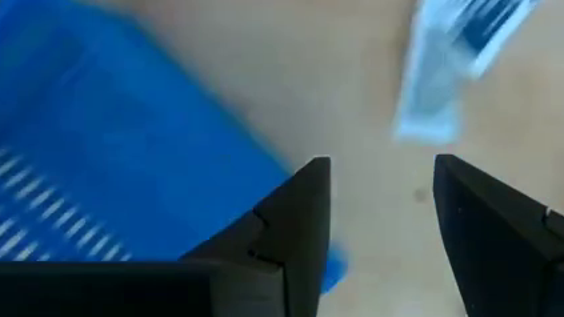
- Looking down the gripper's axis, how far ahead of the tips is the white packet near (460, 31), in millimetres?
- 97 millimetres.
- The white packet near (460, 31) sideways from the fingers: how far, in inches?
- 1.7 inches to the right.
